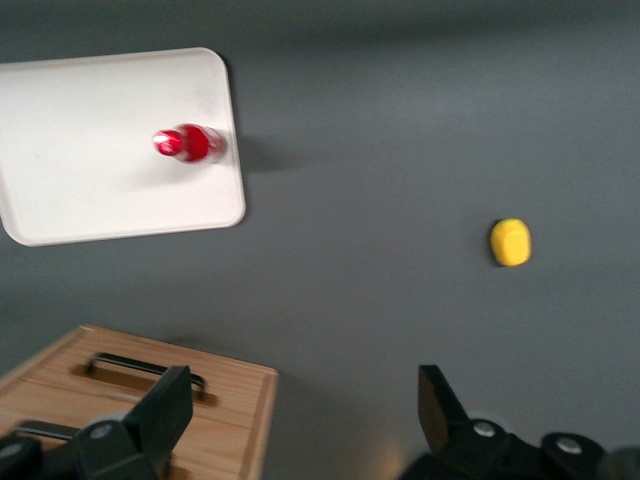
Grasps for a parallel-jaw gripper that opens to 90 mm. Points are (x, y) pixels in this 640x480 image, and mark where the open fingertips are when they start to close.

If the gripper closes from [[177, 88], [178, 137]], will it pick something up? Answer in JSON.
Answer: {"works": false, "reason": "finger_hits_object"}

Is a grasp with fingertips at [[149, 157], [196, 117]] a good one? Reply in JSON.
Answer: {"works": true}

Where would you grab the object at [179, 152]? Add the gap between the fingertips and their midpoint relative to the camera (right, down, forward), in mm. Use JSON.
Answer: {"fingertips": [[184, 121], [184, 168]], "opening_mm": 54, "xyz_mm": [-162, -110, 445]}

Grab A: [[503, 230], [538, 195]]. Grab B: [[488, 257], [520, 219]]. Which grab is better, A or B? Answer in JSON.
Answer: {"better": "B", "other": "finger_hits_object"}

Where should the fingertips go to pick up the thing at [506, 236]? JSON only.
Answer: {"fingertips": [[480, 245], [531, 242]]}

